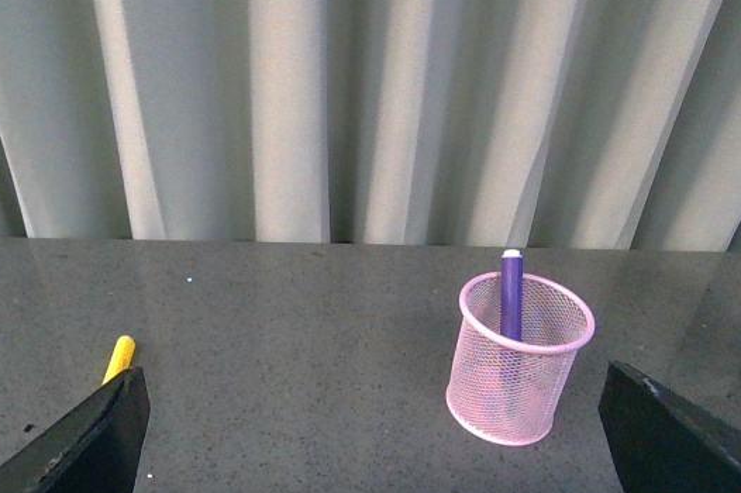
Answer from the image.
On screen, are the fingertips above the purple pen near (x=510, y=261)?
Nope.
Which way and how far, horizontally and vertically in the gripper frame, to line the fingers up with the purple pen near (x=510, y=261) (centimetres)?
Right: 13.3 cm, then down: 13.0 cm.
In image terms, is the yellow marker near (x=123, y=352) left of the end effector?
Yep.
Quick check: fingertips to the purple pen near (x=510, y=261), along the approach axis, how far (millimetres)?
278 mm.
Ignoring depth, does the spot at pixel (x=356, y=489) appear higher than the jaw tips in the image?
Nope.
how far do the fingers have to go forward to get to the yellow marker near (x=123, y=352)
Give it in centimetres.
29.1 cm.
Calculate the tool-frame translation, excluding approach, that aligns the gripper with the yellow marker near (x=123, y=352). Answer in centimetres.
Left: 16.8 cm, then down: 22.3 cm.
